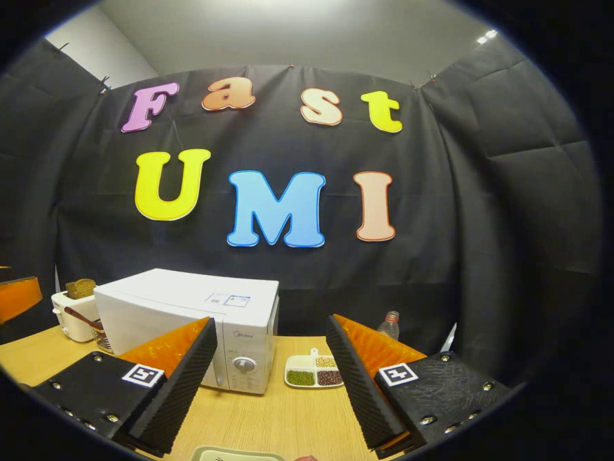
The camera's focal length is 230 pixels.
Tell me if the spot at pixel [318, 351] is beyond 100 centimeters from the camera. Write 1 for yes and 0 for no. 0
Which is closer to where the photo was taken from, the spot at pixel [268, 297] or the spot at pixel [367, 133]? The spot at pixel [268, 297].
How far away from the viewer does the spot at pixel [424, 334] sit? Roughly 79.2 centimeters.
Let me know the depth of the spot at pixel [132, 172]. Roughly 71.1 centimeters.
